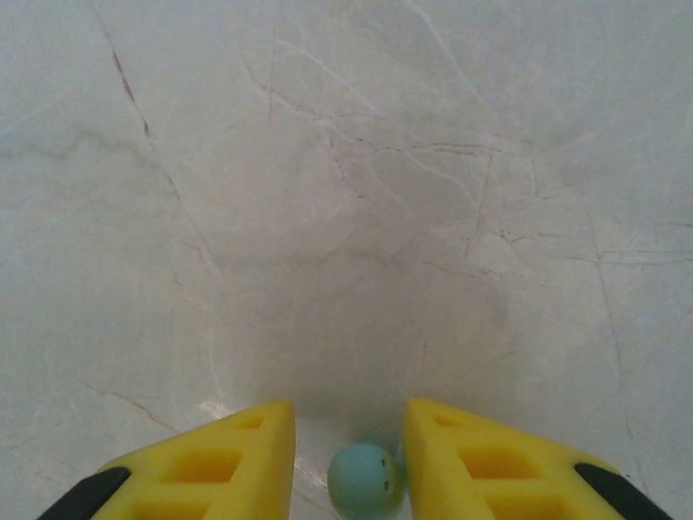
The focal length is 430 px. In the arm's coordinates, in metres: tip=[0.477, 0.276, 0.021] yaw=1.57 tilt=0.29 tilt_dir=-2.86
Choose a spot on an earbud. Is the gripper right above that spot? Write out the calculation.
Earbud: pixel (365, 481)
Spot straight below the gripper: (349, 412)
Offset right in the image ≈ 0.004 m
Offset up in the image ≈ -0.010 m
Image right, in the arm's axes = (cos(yaw), sin(yaw)) = (cos(1.57), sin(1.57)) = (0.001, 1.000)
Image up, in the arm's axes = (-sin(yaw), cos(yaw)) = (-1.000, 0.001)
Move = offset right × image right + offset up × image up = 0.004 × (0.001, 1.000) + (-0.010) × (-1.000, 0.001) = (0.010, 0.004) m
New position = tip + move = (0.477, 0.276) + (0.010, 0.004) = (0.487, 0.280) m
Distance to move = √(0.010² + 0.004²) = 0.011 m
Lined up (within 0.02 m)? 0.011 < 0.02, so yes
